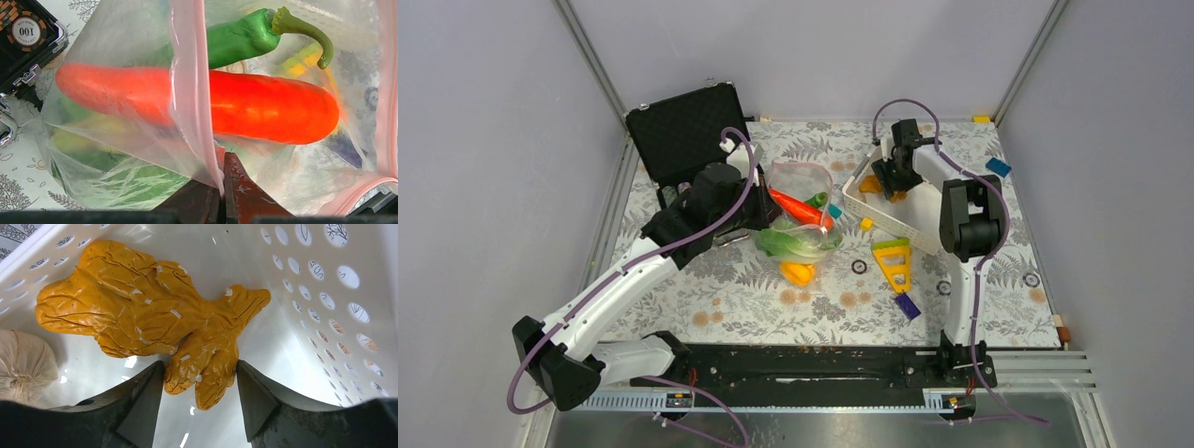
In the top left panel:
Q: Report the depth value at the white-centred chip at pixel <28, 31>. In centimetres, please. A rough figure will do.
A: 32 cm.
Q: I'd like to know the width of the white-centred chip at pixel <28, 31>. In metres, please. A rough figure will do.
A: 0.03 m.
